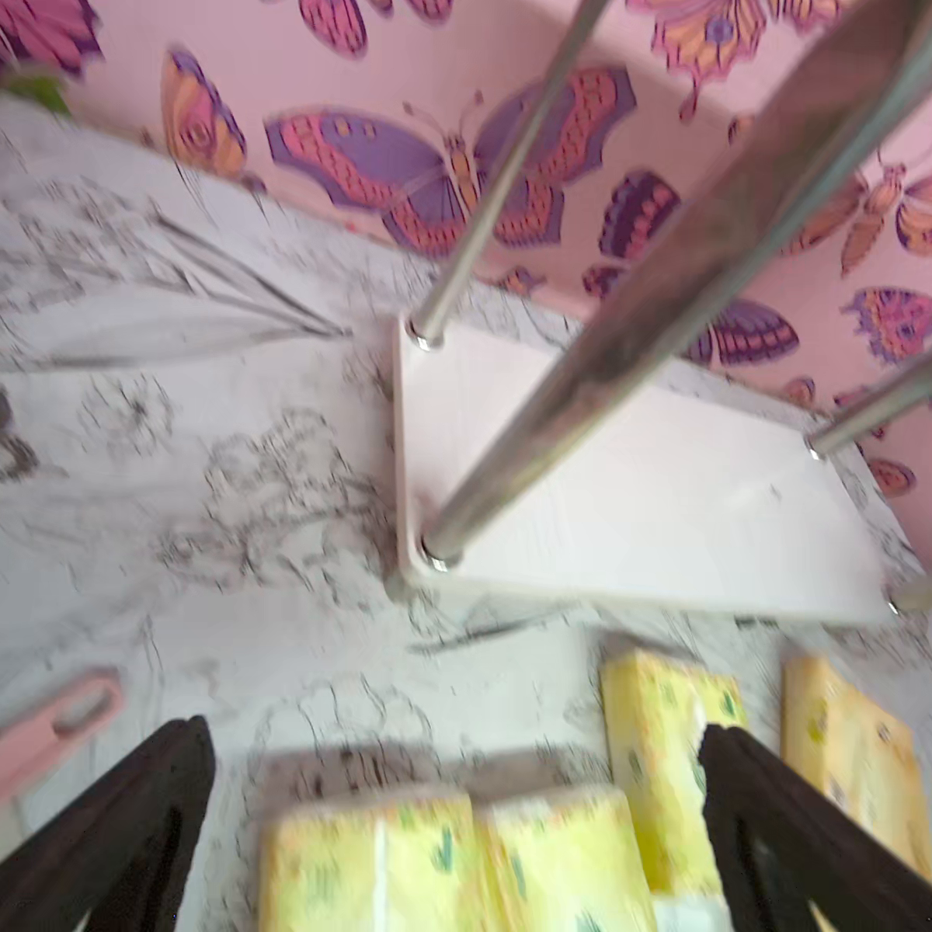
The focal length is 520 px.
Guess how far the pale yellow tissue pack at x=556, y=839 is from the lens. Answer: 278 millimetres
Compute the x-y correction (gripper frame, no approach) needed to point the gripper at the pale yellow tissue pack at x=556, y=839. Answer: 53 millimetres right / 208 millimetres down
